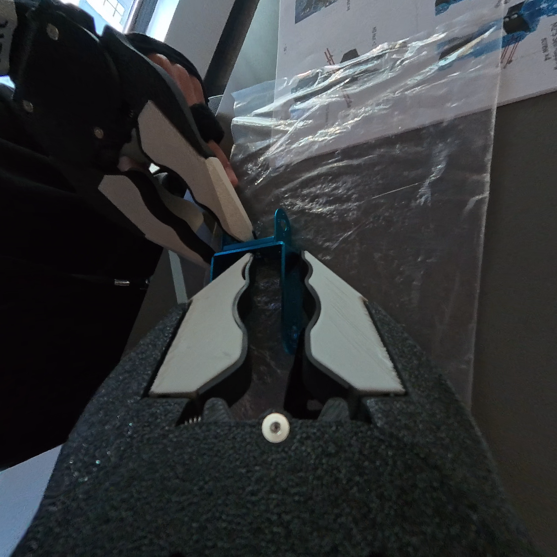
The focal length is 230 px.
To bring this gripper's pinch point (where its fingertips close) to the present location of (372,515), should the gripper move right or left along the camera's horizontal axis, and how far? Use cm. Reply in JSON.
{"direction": "right", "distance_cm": 1.7}

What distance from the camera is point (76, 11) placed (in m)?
0.116

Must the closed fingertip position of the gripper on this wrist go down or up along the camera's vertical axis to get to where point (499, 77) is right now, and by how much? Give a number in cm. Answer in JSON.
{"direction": "up", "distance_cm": 8.9}

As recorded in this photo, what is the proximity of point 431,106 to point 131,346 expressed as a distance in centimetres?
29.7

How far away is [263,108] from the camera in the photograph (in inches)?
7.71

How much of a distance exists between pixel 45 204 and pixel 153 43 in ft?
0.484

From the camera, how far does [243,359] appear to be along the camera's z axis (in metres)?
0.072

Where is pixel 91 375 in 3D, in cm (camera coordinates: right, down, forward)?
(-17.6, 9.2, 22.0)

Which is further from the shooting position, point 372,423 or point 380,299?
point 380,299

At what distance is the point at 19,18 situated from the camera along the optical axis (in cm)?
11.3

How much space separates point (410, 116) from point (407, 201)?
2.09 inches

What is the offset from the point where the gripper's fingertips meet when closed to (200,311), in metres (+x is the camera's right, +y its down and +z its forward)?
(-0.029, 0.028, -0.063)

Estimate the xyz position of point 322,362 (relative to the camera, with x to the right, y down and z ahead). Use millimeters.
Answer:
(13, 25, 70)

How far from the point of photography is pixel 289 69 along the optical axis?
190 millimetres

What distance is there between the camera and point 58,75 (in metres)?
0.124

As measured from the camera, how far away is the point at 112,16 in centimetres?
141.4

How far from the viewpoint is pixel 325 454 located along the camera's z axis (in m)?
0.047

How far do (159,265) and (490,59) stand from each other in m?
0.271

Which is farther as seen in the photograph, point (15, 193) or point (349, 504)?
point (15, 193)

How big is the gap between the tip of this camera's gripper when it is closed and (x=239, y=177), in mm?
88

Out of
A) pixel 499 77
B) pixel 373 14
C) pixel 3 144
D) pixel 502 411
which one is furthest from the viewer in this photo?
pixel 3 144

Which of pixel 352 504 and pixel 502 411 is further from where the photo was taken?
pixel 502 411

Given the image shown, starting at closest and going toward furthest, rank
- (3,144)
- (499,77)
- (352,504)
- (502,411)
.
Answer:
(352,504), (502,411), (499,77), (3,144)

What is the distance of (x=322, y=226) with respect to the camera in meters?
0.154

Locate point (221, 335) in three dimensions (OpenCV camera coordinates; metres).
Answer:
(-0.019, 0.019, 0.079)

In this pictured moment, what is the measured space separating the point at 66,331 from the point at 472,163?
1.009ft

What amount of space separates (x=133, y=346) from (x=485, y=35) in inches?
13.15
